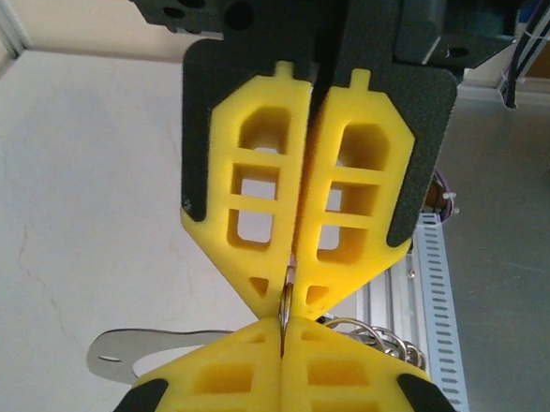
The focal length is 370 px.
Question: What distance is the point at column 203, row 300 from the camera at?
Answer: 48.6 centimetres

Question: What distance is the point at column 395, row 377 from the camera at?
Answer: 6.4 centimetres

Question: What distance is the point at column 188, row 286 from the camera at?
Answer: 49.6 centimetres

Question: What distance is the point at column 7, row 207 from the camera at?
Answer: 56.1 centimetres

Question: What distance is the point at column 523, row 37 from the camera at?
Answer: 63.7 centimetres

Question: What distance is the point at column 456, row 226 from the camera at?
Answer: 55.1 centimetres

